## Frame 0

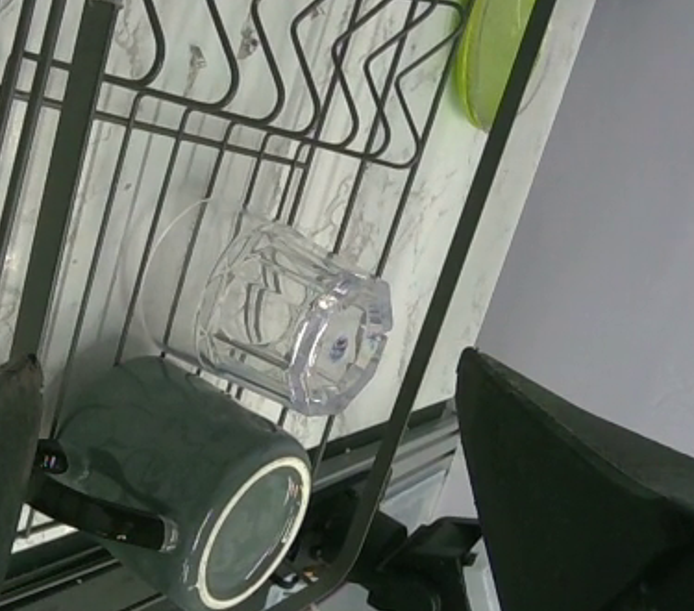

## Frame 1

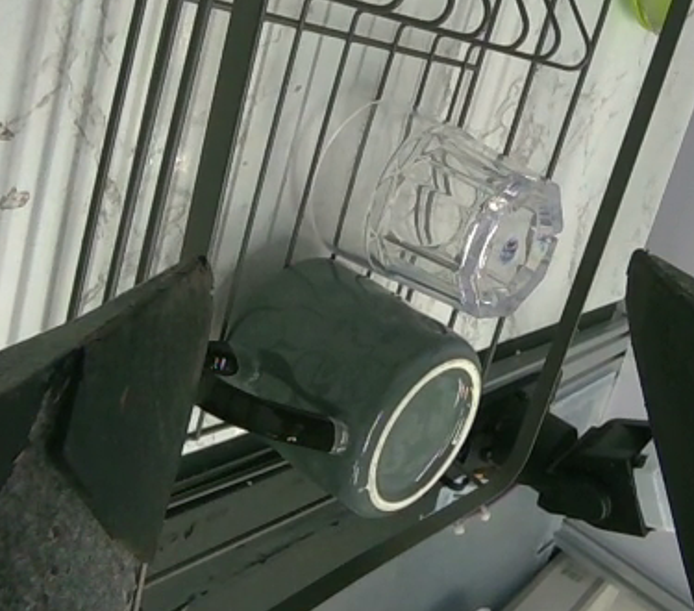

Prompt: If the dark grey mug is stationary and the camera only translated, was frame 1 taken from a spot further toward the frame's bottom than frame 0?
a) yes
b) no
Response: a

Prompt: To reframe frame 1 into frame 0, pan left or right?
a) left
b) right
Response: b

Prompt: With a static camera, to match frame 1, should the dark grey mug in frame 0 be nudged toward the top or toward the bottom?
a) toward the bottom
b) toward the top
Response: b

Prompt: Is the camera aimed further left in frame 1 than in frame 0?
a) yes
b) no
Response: a

